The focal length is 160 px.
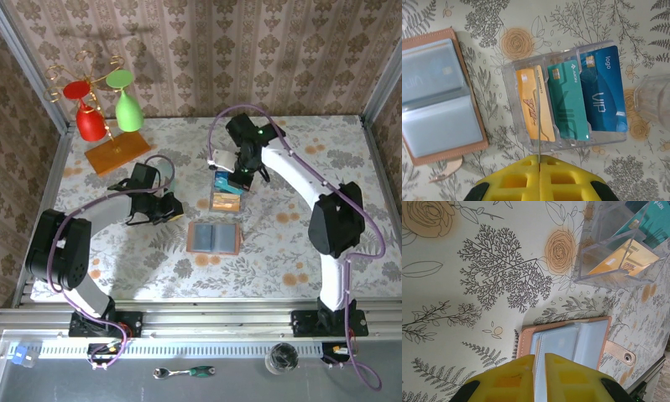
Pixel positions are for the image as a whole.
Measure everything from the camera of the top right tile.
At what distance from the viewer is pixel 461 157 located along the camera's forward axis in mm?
222

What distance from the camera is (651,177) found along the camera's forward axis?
0.24 metres

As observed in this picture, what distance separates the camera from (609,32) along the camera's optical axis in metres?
0.21

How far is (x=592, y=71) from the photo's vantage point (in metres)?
0.17

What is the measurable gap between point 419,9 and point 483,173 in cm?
22.7

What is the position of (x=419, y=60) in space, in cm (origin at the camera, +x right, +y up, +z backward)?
(-14.2, 4.9, -19.5)

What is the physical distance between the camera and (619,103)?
0.522ft

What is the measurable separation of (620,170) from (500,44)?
0.808 ft

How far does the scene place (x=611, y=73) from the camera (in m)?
0.16

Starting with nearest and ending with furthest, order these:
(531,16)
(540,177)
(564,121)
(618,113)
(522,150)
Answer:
1. (540,177)
2. (618,113)
3. (564,121)
4. (531,16)
5. (522,150)

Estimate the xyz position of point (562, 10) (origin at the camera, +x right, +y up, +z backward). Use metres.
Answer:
(0.032, 0.113, -0.206)

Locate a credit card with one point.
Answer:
[537,117]

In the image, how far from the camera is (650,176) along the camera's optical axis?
0.801 feet

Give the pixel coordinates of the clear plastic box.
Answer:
[509,96]

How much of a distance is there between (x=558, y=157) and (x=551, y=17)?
0.619 ft

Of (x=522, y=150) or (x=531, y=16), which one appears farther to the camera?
(x=522, y=150)

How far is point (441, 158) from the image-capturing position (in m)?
0.22

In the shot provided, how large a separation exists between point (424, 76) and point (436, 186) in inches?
6.11

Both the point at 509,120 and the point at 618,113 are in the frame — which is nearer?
the point at 618,113
